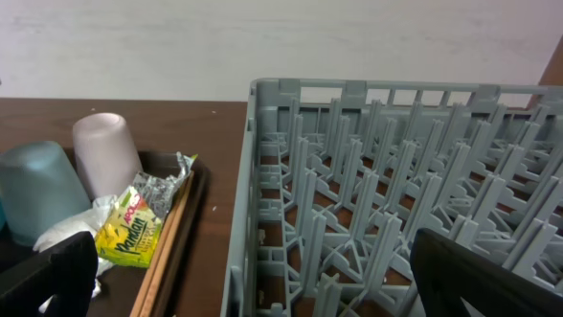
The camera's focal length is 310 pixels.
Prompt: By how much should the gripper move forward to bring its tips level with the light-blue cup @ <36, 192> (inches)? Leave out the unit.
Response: 6.4

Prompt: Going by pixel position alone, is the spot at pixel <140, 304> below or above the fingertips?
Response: below

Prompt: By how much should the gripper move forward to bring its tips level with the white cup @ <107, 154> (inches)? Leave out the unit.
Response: 8.9

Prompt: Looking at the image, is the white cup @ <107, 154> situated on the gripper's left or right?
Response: left

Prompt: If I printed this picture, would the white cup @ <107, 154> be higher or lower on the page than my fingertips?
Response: higher

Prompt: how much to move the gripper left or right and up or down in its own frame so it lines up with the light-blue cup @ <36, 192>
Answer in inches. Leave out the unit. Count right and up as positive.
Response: (-7.8, -3.4)

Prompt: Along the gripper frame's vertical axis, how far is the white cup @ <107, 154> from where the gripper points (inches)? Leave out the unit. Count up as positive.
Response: -3.1

